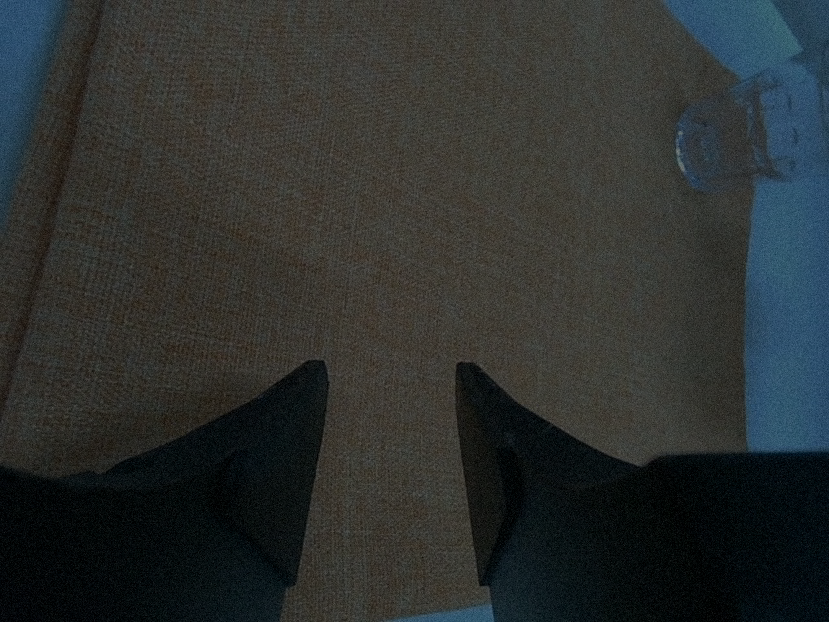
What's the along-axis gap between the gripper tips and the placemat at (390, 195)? About 8.8cm.
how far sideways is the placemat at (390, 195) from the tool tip 0.5cm left.
